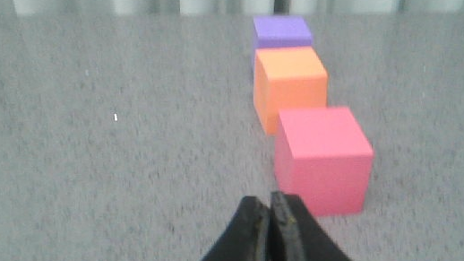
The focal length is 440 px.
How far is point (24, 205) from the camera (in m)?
0.338
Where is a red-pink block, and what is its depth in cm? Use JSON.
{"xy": [324, 152], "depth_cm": 31.4}
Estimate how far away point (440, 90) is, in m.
0.526
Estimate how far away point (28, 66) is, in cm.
52.2
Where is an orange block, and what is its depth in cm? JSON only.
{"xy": [290, 74], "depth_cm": 40.8}
